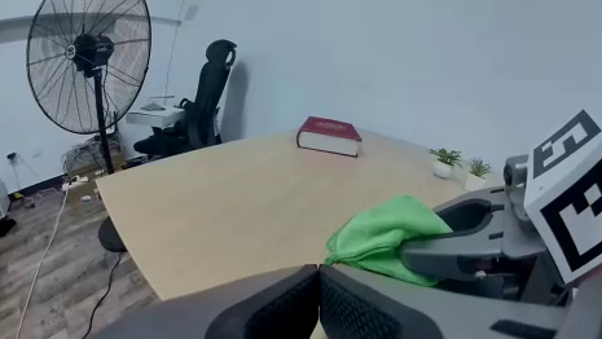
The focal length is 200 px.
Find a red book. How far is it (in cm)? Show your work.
Position in the image: (321, 135)
Opposite edges: (299, 130), (360, 141)
Span in pixels = sqrt((360 - 299)**2 + (141 - 130)**2) = 62 px
Actual span ~ 16.8 cm
Distance = focal length * actual span / span in pixels = 200 * 16.8 / 62 = 54.2 cm
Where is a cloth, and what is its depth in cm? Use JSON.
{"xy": [370, 238], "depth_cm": 17.6}
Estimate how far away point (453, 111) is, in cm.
82.2
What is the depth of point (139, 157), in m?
1.652
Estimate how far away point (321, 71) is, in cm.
109.9
